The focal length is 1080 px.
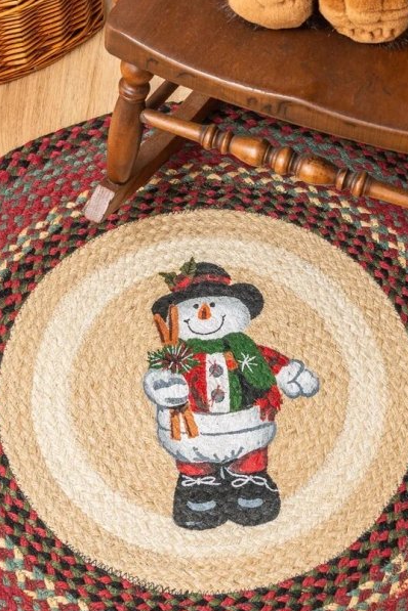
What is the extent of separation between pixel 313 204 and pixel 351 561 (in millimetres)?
497

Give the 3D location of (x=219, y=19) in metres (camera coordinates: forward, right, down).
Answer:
(1.18, 0.02, -0.32)

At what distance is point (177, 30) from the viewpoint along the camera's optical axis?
1168 mm

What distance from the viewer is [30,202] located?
1522 millimetres

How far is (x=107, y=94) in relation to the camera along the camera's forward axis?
5.39ft

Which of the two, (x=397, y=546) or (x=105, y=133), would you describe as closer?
(x=397, y=546)

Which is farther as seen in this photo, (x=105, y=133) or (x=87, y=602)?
(x=105, y=133)

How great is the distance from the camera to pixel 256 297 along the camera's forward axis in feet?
4.77

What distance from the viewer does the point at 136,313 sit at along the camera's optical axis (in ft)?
4.72

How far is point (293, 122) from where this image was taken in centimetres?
114

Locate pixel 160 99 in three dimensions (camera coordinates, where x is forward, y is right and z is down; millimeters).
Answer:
(1463, -60, -282)

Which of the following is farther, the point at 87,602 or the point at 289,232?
the point at 289,232

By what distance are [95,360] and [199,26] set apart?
47 centimetres

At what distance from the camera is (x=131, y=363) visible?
55.5 inches

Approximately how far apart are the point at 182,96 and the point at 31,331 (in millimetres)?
452

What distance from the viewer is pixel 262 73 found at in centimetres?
114

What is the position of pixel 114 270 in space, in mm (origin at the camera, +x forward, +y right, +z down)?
(1469, -122, -48)

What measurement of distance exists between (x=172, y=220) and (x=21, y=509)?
0.45m

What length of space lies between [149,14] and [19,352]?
484mm

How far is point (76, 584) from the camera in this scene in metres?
1.28

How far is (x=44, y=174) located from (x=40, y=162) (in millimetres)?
25
